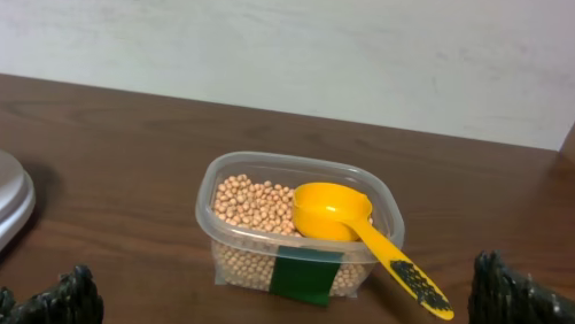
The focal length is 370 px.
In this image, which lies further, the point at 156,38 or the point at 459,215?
the point at 156,38

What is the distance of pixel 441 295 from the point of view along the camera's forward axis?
218 mm

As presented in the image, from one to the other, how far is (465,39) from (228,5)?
36.7 cm

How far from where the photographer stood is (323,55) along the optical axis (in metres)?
0.583

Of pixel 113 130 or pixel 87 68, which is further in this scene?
pixel 87 68

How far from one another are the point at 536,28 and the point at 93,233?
2.221 ft

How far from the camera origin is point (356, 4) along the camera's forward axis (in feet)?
1.809

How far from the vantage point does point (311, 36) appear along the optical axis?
0.568 meters

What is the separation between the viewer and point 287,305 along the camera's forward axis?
28.9 cm

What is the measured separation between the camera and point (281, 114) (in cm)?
61.2

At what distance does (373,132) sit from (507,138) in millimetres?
266

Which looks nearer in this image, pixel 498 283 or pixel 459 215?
pixel 498 283

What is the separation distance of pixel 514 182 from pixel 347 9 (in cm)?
35.2

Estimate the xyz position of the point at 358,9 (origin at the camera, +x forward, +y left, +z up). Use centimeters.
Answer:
(55.6, -10.5, 22.4)

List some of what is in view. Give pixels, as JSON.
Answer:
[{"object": "tub", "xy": [297, 231]}]

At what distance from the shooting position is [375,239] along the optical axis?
0.847ft

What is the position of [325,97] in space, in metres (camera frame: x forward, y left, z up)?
(0.617, -0.062, 0.106)

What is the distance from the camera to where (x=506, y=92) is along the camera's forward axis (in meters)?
0.638
